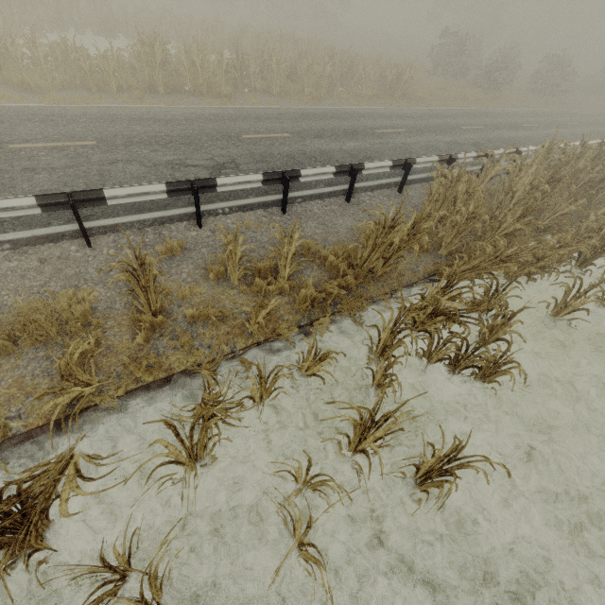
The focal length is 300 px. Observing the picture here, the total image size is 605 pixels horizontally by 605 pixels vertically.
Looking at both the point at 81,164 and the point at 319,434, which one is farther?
the point at 81,164

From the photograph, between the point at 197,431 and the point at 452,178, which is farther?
the point at 452,178

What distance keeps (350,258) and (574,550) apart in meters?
5.27

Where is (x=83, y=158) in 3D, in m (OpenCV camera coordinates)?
(-5.23, -3.44, 7.23)

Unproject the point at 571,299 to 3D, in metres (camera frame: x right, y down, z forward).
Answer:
(5.52, -0.07, 6.21)

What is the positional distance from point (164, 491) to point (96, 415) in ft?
4.21

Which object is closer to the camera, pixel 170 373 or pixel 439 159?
pixel 170 373

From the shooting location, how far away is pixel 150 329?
4363mm

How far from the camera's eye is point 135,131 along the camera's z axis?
8766 mm

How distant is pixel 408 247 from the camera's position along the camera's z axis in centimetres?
527

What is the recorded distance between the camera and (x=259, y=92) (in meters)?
15.2

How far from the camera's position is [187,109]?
1114 cm

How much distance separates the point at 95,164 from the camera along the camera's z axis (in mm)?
7105

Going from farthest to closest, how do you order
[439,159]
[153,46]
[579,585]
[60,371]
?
[153,46] → [439,159] → [579,585] → [60,371]

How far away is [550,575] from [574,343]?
4971 millimetres

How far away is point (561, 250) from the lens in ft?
22.1

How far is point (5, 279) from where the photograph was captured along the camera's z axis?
474cm

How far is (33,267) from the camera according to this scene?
4988 mm

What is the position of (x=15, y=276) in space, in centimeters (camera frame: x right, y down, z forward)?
(-456, -41, 481)

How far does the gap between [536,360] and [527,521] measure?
330 cm

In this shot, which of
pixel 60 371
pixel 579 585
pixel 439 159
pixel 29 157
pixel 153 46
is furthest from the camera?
pixel 153 46

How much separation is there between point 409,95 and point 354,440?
24565 mm
